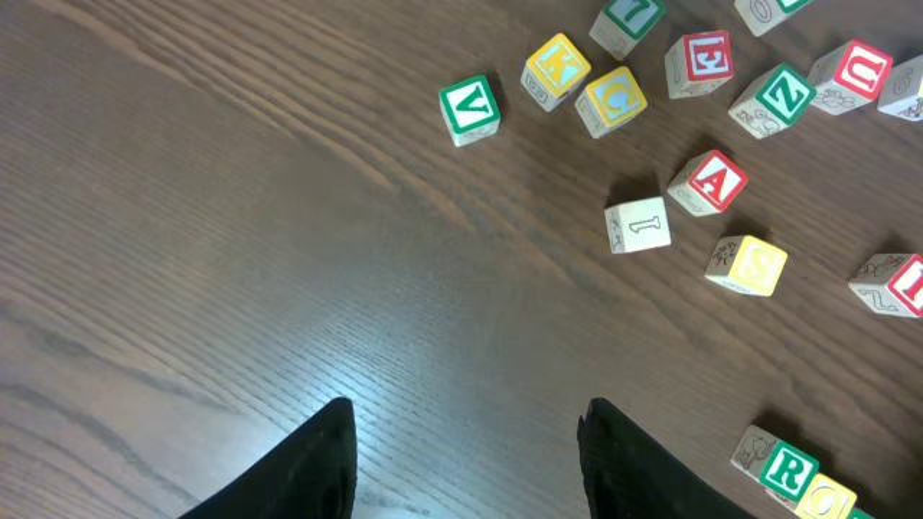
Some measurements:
| gripper tip distance to the block near (555,71) | 25.1 centimeters |
| fingertips to the yellow cube near (828,499) | right by 22.5 centimeters, down by 18.7 centimeters, forward by 12.2 centimeters |
| the yellow-faced cube near (747,261) distance from lens | 28.7 centimeters |
| the yellow-faced cube near (747,261) side-to-side offset | right by 17.5 centimeters |
